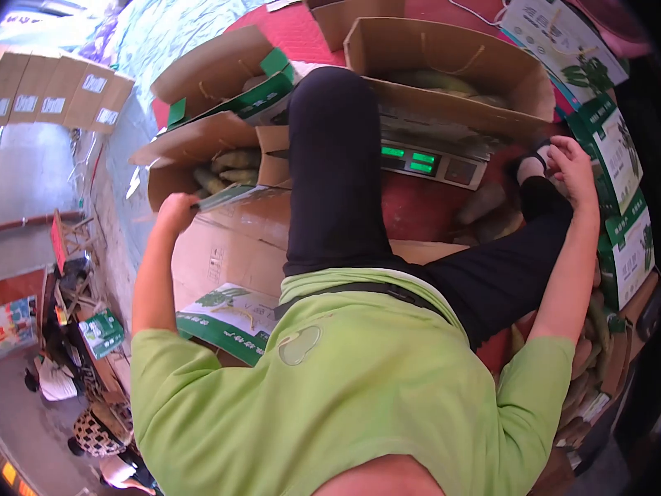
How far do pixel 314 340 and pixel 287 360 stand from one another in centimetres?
3.5

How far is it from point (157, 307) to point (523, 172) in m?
0.801

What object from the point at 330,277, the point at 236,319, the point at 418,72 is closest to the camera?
the point at 330,277

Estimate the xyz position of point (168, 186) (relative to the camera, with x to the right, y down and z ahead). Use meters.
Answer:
(-0.464, -0.177, 0.609)

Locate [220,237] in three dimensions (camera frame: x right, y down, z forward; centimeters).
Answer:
(-38.1, -3.6, 82.2)

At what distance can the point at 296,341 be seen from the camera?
0.243m

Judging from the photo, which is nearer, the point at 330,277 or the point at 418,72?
the point at 330,277

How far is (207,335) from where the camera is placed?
48.8 centimetres

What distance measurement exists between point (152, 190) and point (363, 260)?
594mm

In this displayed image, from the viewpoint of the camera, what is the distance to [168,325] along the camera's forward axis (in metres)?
0.298

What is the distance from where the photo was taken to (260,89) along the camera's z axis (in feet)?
1.263

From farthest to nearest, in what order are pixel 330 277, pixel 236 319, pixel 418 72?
pixel 236 319
pixel 418 72
pixel 330 277

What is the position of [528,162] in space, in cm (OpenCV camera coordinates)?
(51.3, -21.6, 47.5)

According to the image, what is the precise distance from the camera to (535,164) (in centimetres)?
45.2

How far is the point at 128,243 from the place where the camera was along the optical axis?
982mm

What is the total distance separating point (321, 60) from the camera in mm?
663

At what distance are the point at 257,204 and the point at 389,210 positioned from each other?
40.9 cm

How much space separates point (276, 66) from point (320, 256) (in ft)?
1.423

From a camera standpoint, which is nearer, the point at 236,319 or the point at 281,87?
the point at 281,87

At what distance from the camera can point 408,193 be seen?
26.90 inches

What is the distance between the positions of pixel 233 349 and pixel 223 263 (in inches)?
16.88

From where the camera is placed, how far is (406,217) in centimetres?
70.8
